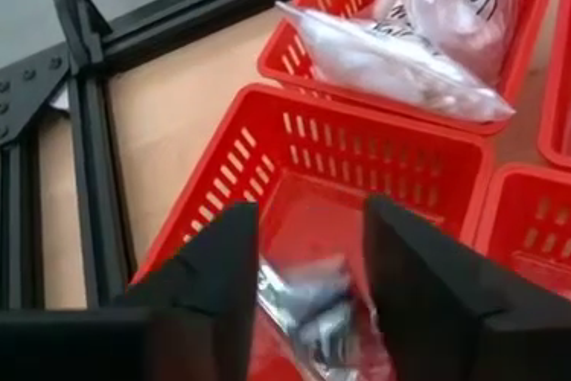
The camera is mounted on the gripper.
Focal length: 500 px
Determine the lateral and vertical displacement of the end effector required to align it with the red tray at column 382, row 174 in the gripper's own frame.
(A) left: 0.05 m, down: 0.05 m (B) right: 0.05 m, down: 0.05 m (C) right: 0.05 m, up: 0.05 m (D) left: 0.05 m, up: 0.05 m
B

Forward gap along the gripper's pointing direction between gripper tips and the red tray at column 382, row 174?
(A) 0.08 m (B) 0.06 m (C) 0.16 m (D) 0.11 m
D

